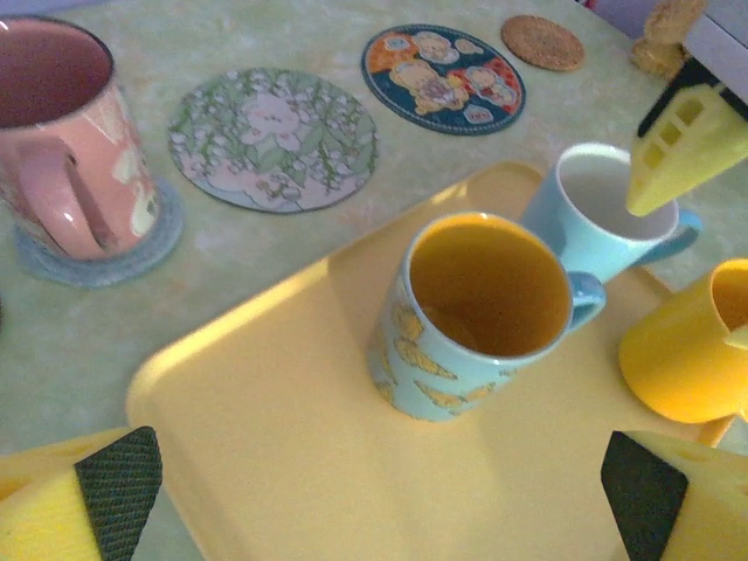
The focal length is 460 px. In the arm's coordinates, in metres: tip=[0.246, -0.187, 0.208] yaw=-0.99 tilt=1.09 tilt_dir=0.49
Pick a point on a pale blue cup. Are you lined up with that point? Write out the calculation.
Pale blue cup: at (551, 215)
Spot straight below the gripper: (321, 515)
Offset right in the picture ≈ 0.130 m
Offset up in the picture ≈ 0.168 m
Picture right, in the arm's axes = (cos(yaw), sin(yaw)) = (cos(-0.99), sin(-0.99)) = (0.549, -0.836)
Picture up, in the arm's axes = (-sin(yaw), cos(yaw)) = (0.836, 0.549)
Move = offset right × picture right + offset up × picture up = 0.130 × (0.549, -0.836) + 0.168 × (0.836, 0.549) = (0.212, -0.016) m
Target = tip + move = (0.246, -0.187) + (0.212, -0.016) = (0.458, -0.203) m
Distance to move = √(0.212² + (-0.016)²) = 0.213 m
Lined up (within 0.02 m)? 0.213 ≥ 0.02, so no
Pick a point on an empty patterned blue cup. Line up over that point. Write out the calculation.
Empty patterned blue cup: at (484, 316)
Spot straight below the gripper: (321, 515)
Offset right in the picture ≈ 0.096 m
Offset up in the picture ≈ 0.117 m
Picture right, in the arm's axes = (cos(yaw), sin(yaw)) = (cos(-0.99), sin(-0.99)) = (0.549, -0.836)
Picture up, in the arm's axes = (-sin(yaw), cos(yaw)) = (0.836, 0.549)
Move = offset right × picture right + offset up × picture up = 0.096 × (0.549, -0.836) + 0.117 × (0.836, 0.549) = (0.151, -0.016) m
Target = tip + move = (0.246, -0.187) + (0.151, -0.016) = (0.397, -0.203) m
Distance to move = √(0.151² + (-0.016)²) = 0.152 m
Already lined up (within 0.02 m)? 0.152 ≥ 0.02, so no
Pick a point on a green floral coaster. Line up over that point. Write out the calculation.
Green floral coaster: at (275, 137)
Spot straight below the gripper: (321, 515)
Offset right in the picture ≈ -0.063 m
Offset up in the picture ≈ 0.295 m
Picture right, in the arm's axes = (cos(yaw), sin(yaw)) = (cos(-0.99), sin(-0.99)) = (0.549, -0.836)
Picture up, in the arm's axes = (-sin(yaw), cos(yaw)) = (0.836, 0.549)
Move = offset right × picture right + offset up × picture up = -0.063 × (0.549, -0.836) + 0.295 × (0.836, 0.549) = (0.212, 0.215) m
Target = tip + move = (0.246, -0.187) + (0.212, 0.215) = (0.458, 0.028) m
Distance to move = √(0.212² + 0.215²) = 0.302 m
Already lined up (within 0.02 m)? 0.302 ≥ 0.02, so no
